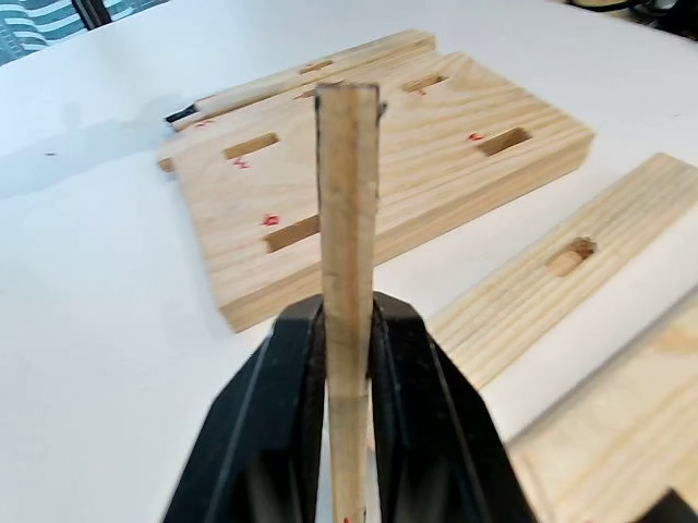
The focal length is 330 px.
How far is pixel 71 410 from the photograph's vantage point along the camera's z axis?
154 millimetres

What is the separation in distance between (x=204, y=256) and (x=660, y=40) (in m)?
0.444

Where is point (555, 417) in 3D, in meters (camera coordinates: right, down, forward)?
(0.077, 0.051, 0.124)

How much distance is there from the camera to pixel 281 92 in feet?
0.882

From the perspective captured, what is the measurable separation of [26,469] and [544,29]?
0.508m

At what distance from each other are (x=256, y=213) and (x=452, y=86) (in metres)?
0.171

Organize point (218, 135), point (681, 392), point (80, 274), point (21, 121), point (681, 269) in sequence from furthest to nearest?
1. point (21, 121)
2. point (218, 135)
3. point (80, 274)
4. point (681, 269)
5. point (681, 392)

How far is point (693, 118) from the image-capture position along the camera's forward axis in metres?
0.238

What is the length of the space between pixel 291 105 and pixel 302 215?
12.1cm

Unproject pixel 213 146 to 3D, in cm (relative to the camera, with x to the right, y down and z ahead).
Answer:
(-9.3, -9.3, 22.9)

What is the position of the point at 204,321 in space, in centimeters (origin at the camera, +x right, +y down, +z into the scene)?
(-7.7, 2.2, 17.6)

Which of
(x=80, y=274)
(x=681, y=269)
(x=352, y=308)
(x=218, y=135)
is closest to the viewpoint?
(x=352, y=308)

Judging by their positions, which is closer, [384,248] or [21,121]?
[384,248]

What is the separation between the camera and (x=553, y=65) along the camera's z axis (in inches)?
11.42

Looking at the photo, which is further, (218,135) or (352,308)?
(218,135)

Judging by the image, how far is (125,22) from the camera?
0.444m

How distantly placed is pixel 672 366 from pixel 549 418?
0.175ft

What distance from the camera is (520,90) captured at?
0.229m

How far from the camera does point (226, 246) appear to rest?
0.176 m

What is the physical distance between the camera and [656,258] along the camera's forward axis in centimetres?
17.7

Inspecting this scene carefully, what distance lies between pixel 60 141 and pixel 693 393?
449mm

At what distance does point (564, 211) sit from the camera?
0.200 meters

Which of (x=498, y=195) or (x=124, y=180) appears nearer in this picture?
(x=498, y=195)
